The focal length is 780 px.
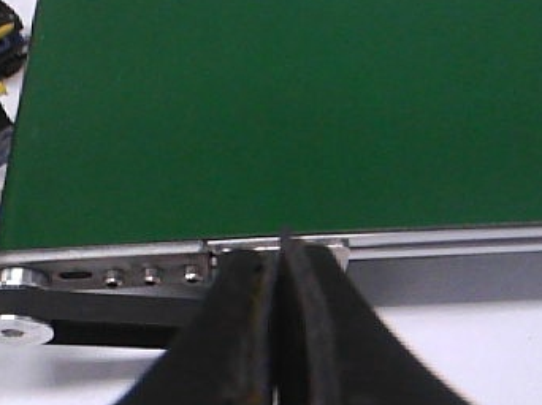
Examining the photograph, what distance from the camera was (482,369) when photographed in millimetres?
329

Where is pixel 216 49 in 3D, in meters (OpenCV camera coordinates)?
(-0.023, -0.065, 0.328)

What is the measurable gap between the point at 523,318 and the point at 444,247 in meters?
0.071

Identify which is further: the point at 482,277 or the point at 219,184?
the point at 482,277

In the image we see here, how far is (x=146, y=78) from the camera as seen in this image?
0.321 m

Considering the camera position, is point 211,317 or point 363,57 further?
point 363,57

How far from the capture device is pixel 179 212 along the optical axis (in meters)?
0.289

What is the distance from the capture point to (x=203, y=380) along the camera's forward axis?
3.17 inches

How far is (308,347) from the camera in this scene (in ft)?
0.299

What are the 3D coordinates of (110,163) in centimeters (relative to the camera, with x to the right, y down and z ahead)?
(-6.2, -1.5, 30.0)

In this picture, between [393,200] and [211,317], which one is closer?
[211,317]

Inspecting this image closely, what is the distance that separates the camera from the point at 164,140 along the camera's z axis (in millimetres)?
305

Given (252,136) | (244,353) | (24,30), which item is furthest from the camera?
(24,30)

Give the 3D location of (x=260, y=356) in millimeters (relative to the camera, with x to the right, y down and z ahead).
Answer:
(-1, 17, 89)

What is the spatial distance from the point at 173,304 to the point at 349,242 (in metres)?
0.067

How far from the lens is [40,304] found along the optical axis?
272 millimetres

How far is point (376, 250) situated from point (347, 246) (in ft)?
0.039

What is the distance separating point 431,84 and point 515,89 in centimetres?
3.4

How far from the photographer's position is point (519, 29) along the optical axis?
13.01 inches

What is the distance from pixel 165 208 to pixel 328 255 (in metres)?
0.181

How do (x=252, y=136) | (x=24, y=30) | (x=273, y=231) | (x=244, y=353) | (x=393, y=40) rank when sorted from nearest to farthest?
(x=244, y=353) < (x=273, y=231) < (x=252, y=136) < (x=393, y=40) < (x=24, y=30)

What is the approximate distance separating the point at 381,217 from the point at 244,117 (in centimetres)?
6.9

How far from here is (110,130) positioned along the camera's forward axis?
1.011 feet
